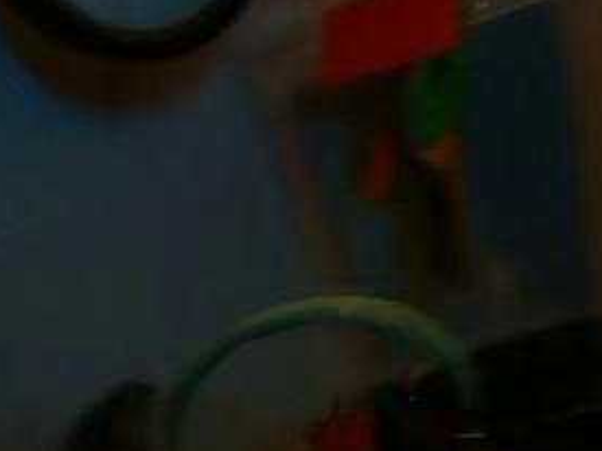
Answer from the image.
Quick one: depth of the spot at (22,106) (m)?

0.147 m, roughly.

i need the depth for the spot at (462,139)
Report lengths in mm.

Roughly 194 mm from the viewpoint.

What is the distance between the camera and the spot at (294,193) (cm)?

Estimated at 18.0 cm.

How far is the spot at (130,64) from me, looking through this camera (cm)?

That's 15.6 cm.

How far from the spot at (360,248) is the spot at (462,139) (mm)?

Roughly 32 mm.

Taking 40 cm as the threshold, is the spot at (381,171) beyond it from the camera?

Nope.

